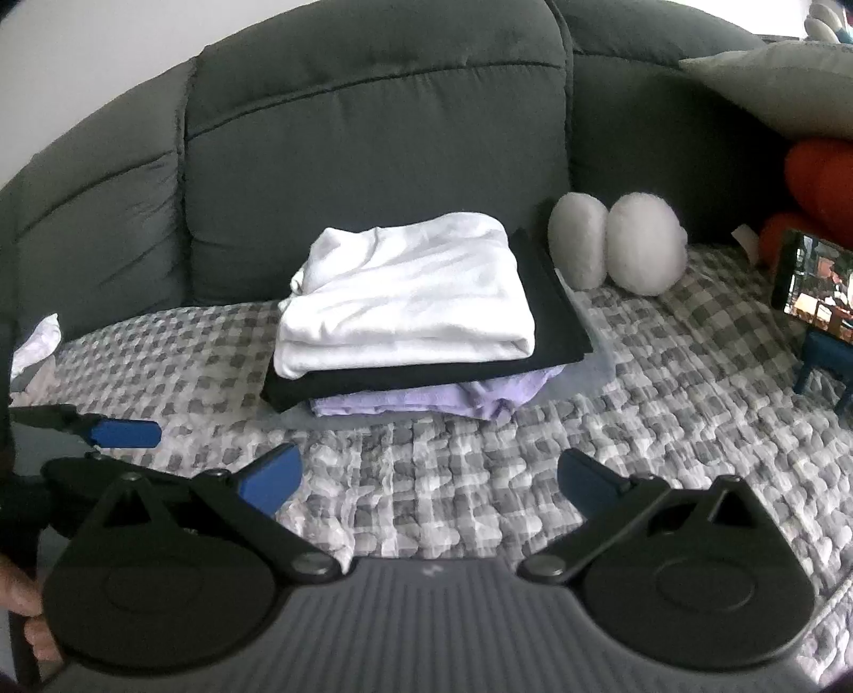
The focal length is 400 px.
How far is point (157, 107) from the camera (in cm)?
45.7
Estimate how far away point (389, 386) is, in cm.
27.4
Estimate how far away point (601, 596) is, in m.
0.047
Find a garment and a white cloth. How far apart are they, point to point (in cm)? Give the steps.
Garment: pixel (475, 400), depth ≈ 28.1 cm
White cloth: pixel (427, 292), depth ≈ 27.5 cm
Gap in the image plane ≈ 8.3 cm
Depth gap = 28.1 - 27.5 = 0.6 cm
Straight-line distance = √(gap in the image plane² + depth gap²) = √(8.3² + 0.6²) = 8.3 cm
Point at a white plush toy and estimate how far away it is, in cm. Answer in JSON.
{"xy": [638, 241], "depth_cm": 34.8}
